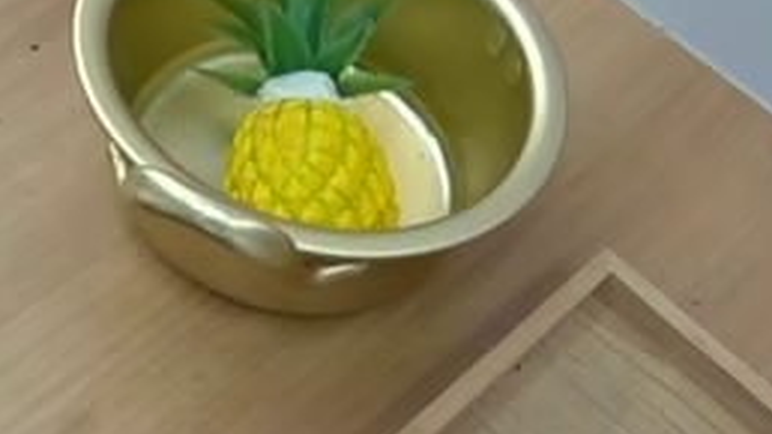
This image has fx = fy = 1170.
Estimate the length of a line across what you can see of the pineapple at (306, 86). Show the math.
Real size ~ 7.0 cm
Opposite edges: (232, 89), (409, 82)
Size in pixels = sqrt((409 - 232)**2 + (89 - 82)**2) = 177 px
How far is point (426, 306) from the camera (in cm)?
41.9
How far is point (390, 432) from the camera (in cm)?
38.6
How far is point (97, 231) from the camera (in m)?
0.412
